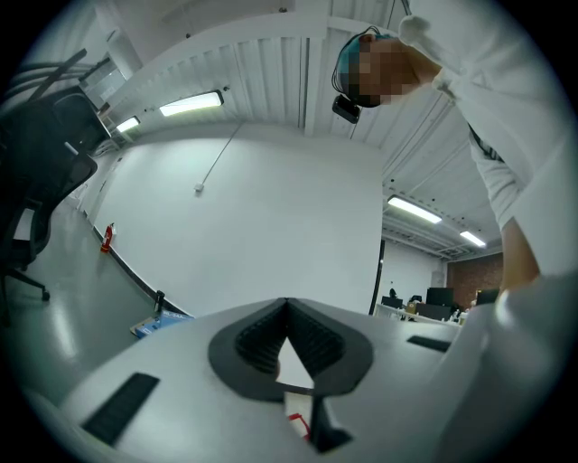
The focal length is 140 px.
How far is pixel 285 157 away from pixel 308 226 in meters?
0.820

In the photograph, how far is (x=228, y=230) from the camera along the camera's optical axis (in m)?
1.178

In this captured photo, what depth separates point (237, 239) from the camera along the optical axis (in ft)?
3.787

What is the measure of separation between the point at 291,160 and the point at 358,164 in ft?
2.499

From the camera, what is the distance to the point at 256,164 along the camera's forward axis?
4.498 ft

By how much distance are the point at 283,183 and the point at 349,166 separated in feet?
2.489

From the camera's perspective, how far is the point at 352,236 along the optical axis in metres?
1.143

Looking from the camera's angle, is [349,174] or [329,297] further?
[349,174]

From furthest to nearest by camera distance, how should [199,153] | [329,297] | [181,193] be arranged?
[199,153] > [181,193] > [329,297]

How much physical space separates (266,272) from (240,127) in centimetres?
194.4

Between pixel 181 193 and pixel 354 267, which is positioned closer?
pixel 354 267

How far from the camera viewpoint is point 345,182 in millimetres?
1292

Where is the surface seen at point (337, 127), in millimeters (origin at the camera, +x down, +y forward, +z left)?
(-1310, 1428, -604)

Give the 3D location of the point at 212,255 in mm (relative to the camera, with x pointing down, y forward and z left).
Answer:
(215, 1121, 689)

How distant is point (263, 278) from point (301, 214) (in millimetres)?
637

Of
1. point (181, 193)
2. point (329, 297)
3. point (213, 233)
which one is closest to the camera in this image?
point (329, 297)

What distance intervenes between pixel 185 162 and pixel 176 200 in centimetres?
59.4

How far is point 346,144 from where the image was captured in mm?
1454

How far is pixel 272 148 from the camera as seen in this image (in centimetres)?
142.9

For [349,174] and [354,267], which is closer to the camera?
[354,267]

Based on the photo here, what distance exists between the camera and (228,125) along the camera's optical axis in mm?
1619

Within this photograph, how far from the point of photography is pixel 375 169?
135.4 centimetres

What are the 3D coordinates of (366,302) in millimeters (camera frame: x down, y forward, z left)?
(600, 988, -648)
